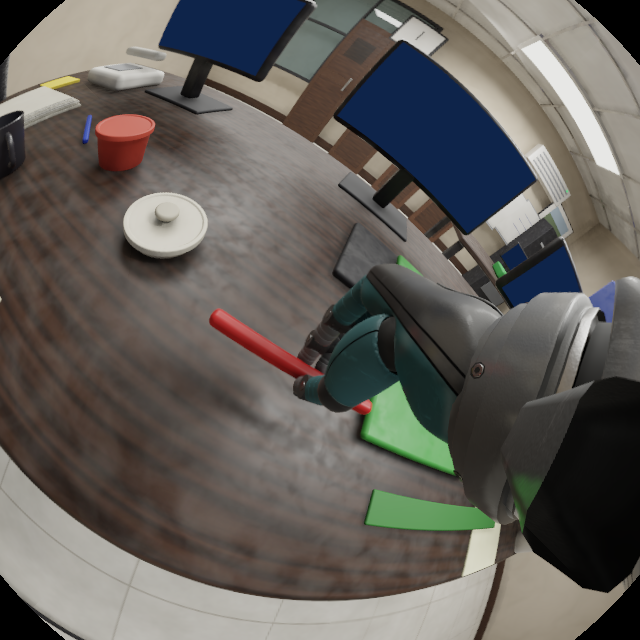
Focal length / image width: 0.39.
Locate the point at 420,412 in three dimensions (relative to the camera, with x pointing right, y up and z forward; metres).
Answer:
(0.030, -0.028, 0.067)

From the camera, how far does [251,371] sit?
25.3cm

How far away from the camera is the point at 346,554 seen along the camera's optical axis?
0.194 m

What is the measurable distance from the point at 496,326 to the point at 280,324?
0.269m

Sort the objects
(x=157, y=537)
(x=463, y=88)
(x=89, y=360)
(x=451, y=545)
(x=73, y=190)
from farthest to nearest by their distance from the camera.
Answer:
(x=463, y=88) > (x=451, y=545) > (x=73, y=190) > (x=89, y=360) > (x=157, y=537)

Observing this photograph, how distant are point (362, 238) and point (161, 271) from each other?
390 mm

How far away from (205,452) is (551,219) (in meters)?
4.470

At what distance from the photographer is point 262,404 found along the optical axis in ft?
0.796

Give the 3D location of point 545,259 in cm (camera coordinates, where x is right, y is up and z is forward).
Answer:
(63.9, 17.2, 47.6)

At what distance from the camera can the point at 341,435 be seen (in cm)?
27.5

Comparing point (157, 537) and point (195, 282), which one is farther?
point (195, 282)

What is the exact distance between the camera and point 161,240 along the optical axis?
0.231 metres

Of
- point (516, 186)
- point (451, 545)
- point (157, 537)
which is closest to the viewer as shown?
point (157, 537)

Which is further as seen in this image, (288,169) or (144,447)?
(288,169)

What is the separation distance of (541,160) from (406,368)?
4.060 m

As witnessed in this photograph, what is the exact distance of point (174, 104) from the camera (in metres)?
0.412

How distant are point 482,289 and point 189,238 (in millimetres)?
3979

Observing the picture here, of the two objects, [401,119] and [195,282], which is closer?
[195,282]

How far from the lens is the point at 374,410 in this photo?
0.293 metres

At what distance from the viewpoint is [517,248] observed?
167.2 centimetres

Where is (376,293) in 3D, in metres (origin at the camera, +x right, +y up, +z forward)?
(0.026, 0.012, 0.111)

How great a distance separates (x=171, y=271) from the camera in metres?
0.248

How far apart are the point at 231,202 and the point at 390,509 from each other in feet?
1.684
